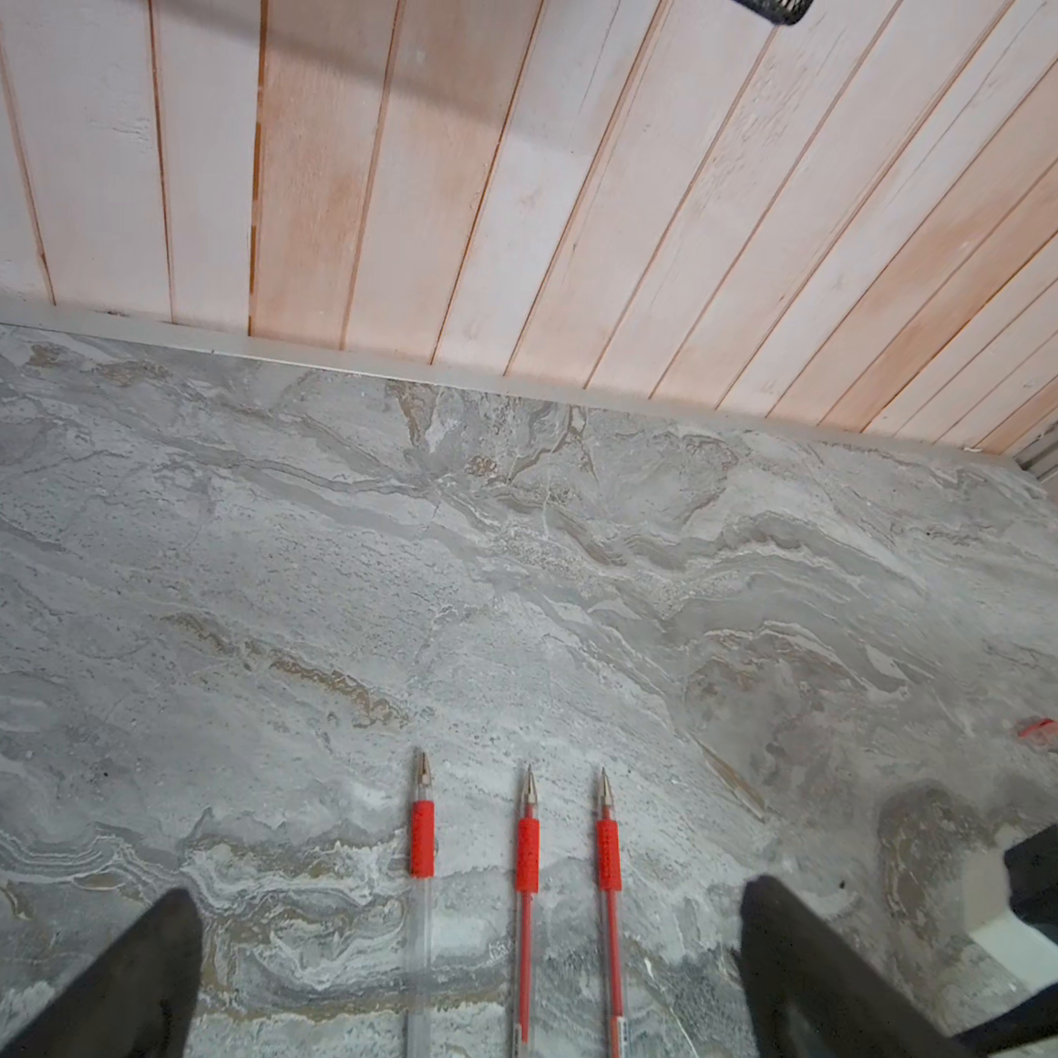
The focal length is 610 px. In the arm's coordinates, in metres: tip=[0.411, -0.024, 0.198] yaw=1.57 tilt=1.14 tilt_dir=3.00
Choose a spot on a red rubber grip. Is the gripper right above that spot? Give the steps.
Red rubber grip: at (424, 806)
Spot straight below the gripper: (327, 998)
Offset right in the image ≈ 0.032 m
Offset up in the image ≈ 0.067 m
Image right, in the arm's axes = (cos(yaw), sin(yaw)) = (cos(1.57), sin(1.57)) = (0.001, 1.000)
Image up, in the arm's axes = (-sin(yaw), cos(yaw)) = (-1.000, 0.001)
Move = offset right * image right + offset up * image up = 0.032 * (0.001, 1.000) + 0.067 * (-1.000, 0.001) = (-0.067, 0.032) m
New position = tip + move = (0.411, -0.024) + (-0.067, 0.032) = (0.344, 0.008) m
Distance to move = sqrt((-0.067)^2 + 0.032^2) = 0.074 m
Lined up (within 0.02 m)? 0.074 >= 0.02, so no
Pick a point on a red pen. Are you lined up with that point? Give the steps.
Red pen: at (606, 799)
Spot straight below the gripper: (327, 998)
Offset right in the image ≈ 0.128 m
Offset up in the image ≈ 0.080 m
Image right, in the arm's axes = (cos(yaw), sin(yaw)) = (cos(1.57), sin(1.57)) = (0.001, 1.000)
Image up, in the arm's axes = (-sin(yaw), cos(yaw)) = (-1.000, 0.001)
Move = offset right * image right + offset up * image up = 0.128 * (0.001, 1.000) + 0.080 * (-1.000, 0.001) = (-0.080, 0.128) m
New position = tip + move = (0.411, -0.024) + (-0.080, 0.128) = (0.331, 0.104) m
Distance to move = sqrt((-0.080)^2 + 0.128^2) = 0.151 m
Lined up (within 0.02 m)? 0.151 >= 0.02, so no
